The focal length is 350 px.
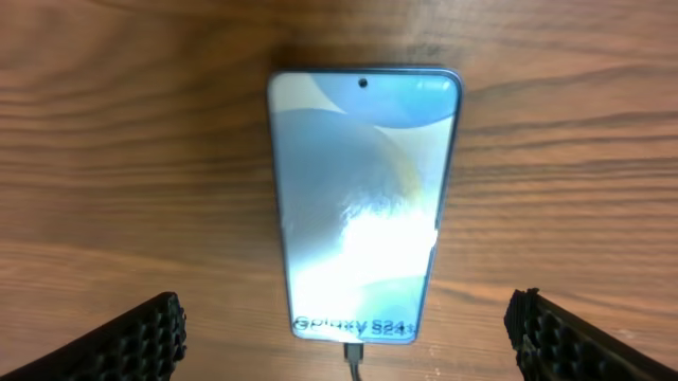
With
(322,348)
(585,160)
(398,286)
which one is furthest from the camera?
(322,348)

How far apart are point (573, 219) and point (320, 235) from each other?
0.122 metres

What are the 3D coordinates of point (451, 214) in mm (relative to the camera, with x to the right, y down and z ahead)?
(54, 11, 166)

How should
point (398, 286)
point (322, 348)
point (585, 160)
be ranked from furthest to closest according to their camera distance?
1. point (322, 348)
2. point (398, 286)
3. point (585, 160)

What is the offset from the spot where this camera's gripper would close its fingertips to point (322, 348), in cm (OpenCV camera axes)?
(-1.1, 6.9, 12.9)

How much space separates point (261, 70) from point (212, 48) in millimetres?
20

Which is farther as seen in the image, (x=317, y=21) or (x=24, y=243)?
(x=24, y=243)

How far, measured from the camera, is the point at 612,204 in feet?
0.522

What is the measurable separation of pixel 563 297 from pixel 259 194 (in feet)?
0.576

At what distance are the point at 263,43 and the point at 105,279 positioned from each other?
0.170 m

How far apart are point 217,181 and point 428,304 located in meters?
0.134

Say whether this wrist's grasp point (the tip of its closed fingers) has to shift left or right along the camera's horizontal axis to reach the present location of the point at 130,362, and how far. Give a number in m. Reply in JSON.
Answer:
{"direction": "left", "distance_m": 0.045}

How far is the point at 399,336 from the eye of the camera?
198 millimetres

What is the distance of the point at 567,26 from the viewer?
12.3cm

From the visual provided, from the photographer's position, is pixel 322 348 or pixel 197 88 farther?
pixel 322 348

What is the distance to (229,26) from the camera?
5.06 inches

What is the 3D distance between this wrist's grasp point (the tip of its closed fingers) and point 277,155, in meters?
0.074

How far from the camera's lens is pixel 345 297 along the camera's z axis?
0.600 ft

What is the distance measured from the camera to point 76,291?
0.208m

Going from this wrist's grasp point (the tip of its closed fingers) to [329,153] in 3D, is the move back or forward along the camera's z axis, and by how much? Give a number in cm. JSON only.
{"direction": "forward", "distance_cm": 4.5}

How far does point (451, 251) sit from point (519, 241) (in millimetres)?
34

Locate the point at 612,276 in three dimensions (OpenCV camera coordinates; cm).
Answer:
(14.5, 4.6, 18.1)

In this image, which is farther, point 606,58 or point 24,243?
point 24,243

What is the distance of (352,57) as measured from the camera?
132 millimetres

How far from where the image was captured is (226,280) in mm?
197

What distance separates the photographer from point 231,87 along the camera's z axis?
14.0 centimetres

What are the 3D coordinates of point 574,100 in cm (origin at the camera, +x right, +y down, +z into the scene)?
(9.3, -3.6, 13.6)
